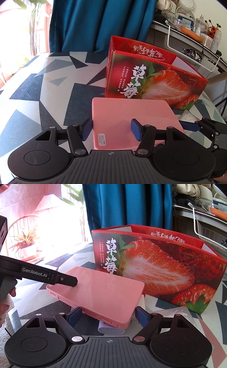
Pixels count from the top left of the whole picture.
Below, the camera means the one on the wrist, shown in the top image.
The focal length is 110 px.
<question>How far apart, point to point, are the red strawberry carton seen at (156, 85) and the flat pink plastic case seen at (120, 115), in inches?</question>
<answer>The real-world distance between the red strawberry carton seen at (156, 85) and the flat pink plastic case seen at (120, 115) is approximately 4.8 inches.</answer>
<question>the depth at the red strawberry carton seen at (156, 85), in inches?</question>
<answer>From the lens, the red strawberry carton seen at (156, 85) is about 9.1 inches away.</answer>
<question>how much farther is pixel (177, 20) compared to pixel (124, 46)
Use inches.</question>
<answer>Depth-wise, pixel (177, 20) exceeds pixel (124, 46) by 2.3 inches.</answer>
